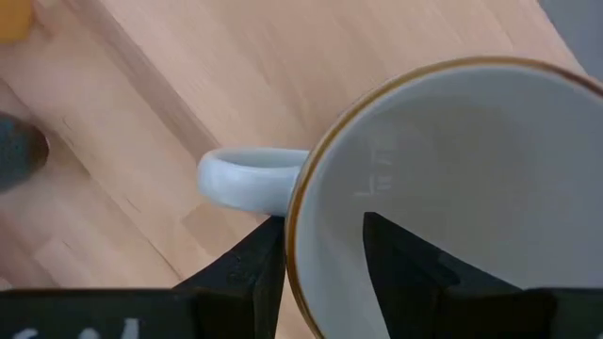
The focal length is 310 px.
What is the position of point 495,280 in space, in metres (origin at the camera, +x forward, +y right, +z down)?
(0.061, 0.040, 0.022)

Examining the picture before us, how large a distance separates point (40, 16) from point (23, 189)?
0.201 m

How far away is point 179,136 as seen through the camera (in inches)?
13.53

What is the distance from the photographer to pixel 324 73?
0.600 ft

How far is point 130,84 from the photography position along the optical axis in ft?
1.109

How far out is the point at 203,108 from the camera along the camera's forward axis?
19.1 centimetres

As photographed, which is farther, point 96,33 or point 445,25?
point 96,33

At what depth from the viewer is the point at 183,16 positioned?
0.183 metres

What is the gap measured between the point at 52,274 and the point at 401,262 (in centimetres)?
46.7

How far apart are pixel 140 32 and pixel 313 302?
186 mm

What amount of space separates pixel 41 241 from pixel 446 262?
0.471 m

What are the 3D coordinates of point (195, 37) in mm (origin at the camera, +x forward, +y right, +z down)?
(184, -62, -81)

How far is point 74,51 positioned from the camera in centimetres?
33.7

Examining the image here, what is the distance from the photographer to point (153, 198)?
0.357 m

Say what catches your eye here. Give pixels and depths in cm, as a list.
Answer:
- white mug (452, 199): 12.3 cm

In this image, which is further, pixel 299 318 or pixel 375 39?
pixel 299 318

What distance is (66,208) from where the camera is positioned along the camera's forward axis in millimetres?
366
